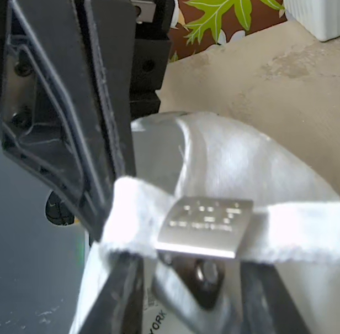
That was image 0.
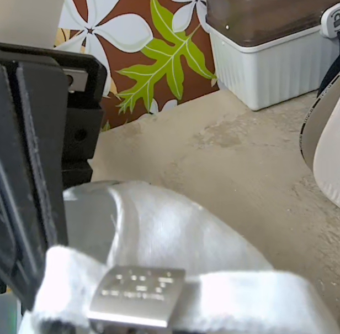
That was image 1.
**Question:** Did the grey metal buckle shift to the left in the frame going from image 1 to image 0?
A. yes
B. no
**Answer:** B. no

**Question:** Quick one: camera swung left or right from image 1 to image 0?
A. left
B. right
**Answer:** A. left

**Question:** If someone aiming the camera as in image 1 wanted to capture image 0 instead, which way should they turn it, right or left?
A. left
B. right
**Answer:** A. left

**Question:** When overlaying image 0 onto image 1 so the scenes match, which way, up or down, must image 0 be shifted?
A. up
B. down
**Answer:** B. down

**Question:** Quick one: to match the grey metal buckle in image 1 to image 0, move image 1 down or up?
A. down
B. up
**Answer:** B. up

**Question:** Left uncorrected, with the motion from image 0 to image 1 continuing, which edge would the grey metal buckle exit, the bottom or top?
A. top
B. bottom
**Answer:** B. bottom

